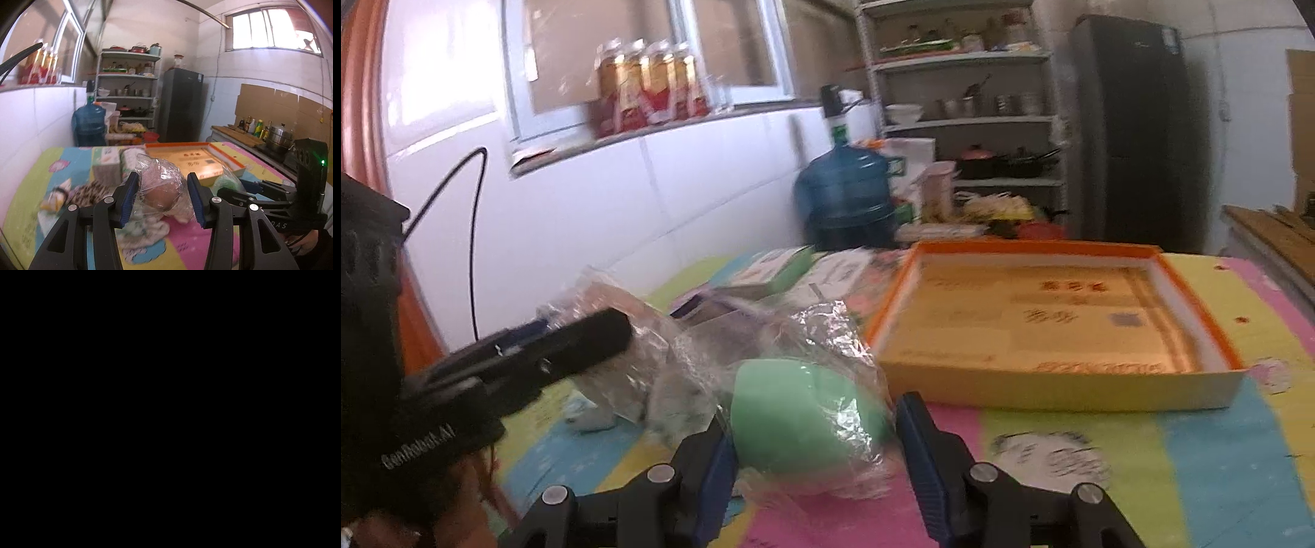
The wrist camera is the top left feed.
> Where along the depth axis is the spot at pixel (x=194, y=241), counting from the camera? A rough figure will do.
Roughly 17 centimetres from the viewpoint.
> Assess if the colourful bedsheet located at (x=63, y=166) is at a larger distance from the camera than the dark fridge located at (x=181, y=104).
nope
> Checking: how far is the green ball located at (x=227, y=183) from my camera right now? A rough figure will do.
15 centimetres or so.
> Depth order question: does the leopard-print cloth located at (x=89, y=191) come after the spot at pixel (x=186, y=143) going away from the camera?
nope
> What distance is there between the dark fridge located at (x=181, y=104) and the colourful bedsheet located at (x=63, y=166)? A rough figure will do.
About 199 centimetres, straight-line.
